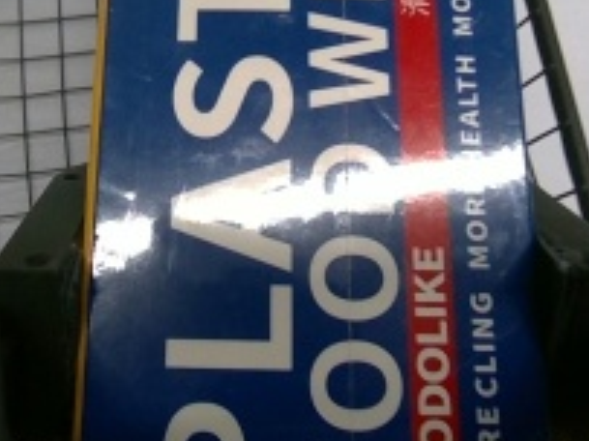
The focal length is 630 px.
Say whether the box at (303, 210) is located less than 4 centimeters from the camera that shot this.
no
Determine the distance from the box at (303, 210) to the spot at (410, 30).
2.9 centimeters
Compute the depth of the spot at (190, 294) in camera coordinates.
7.7 centimeters
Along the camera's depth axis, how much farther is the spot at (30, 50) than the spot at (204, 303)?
12.8 centimeters
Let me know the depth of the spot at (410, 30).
8.6 centimeters
